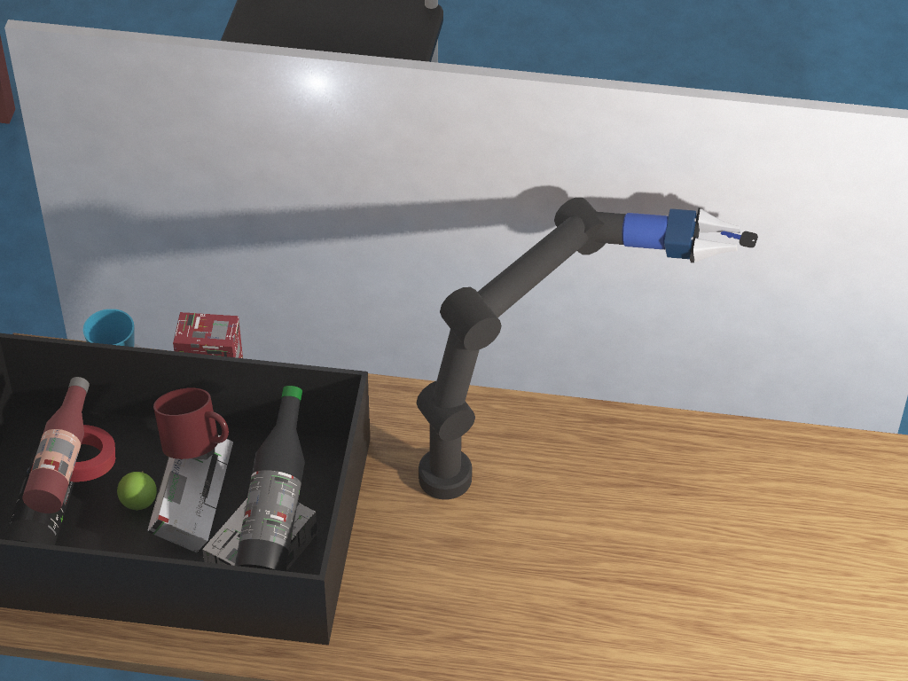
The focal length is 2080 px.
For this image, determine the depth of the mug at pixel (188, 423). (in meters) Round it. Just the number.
3.2
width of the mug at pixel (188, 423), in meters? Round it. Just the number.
0.1
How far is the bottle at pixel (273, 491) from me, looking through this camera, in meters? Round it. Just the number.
3.1
